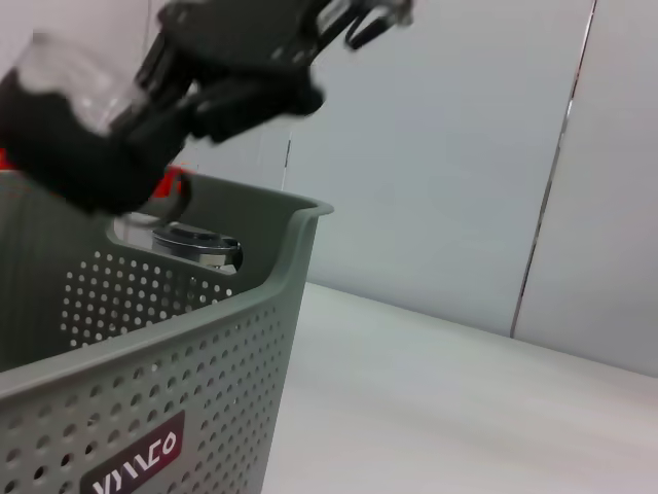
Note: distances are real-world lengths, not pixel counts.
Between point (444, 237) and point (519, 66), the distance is 24.6 centimeters.
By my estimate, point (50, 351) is 46.9 centimeters from the camera.
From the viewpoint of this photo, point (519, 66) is 82.7 centimeters away.
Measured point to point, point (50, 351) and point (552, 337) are 63.9 centimeters apart.
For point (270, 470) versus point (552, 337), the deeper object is point (552, 337).
